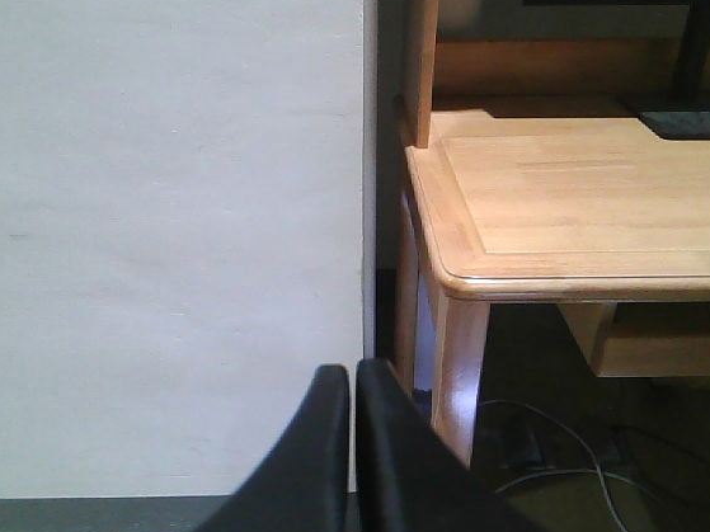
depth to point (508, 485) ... 1242 mm
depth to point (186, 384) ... 944 mm
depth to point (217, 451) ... 1020 mm
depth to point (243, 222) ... 804 mm
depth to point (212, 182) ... 774 mm
